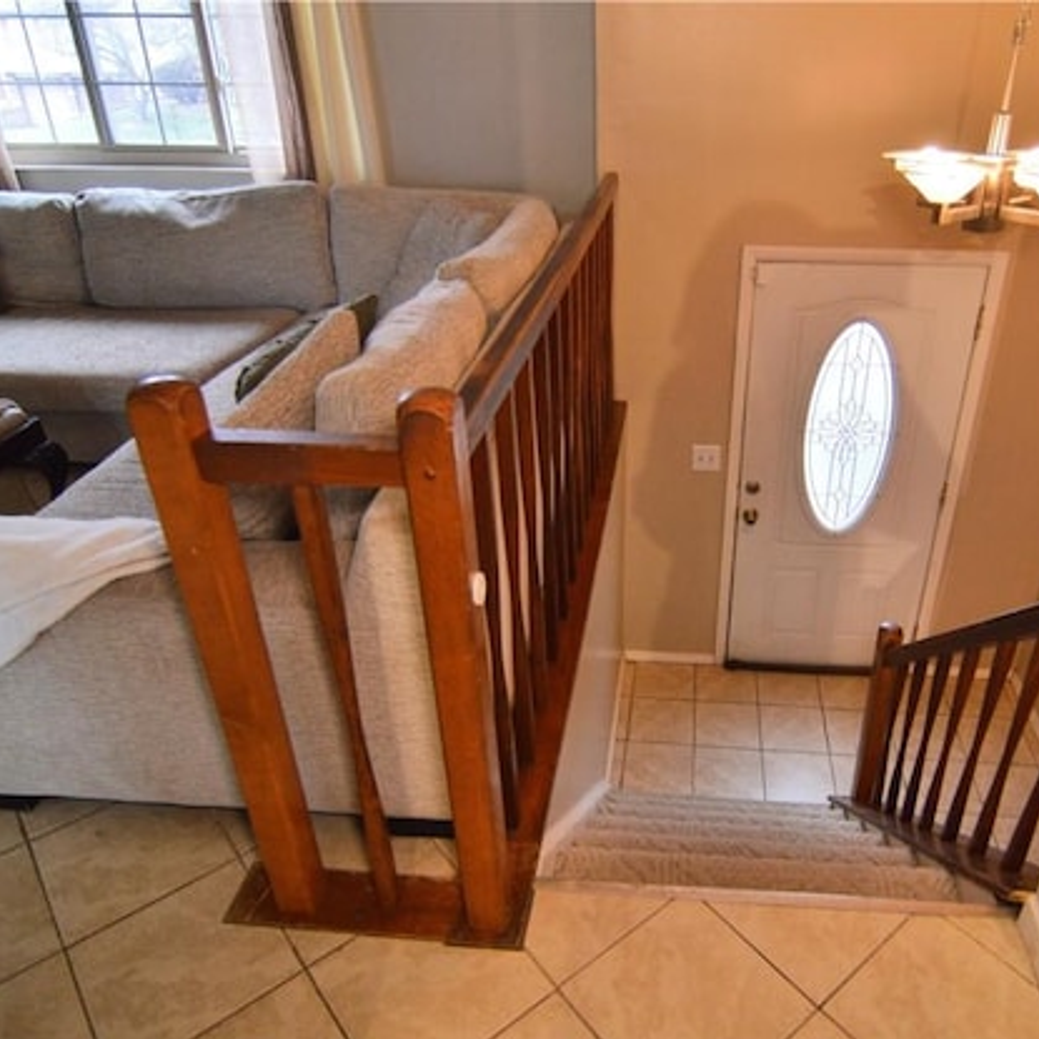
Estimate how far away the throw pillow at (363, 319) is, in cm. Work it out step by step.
Edge pixels: (364, 295), (363, 348)
True size ≈ 14.8 cm
Size in the image = √((364 - 363)² + (348 - 295)²) = 53 px
Focal length ≈ 800 px
Depth = focal length · true size / size in the image = 800 · 14.8 / 53 = 223.4 cm
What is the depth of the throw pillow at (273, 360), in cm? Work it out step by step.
Edge pixels: (233, 396), (320, 311)
True size ≈ 30.5 cm
Size in the image = √((320 - 233)² + (396 - 311)²) = 122 px
Depth = focal length · true size / size in the image = 800 · 30.5 / 122 = 200.0 cm
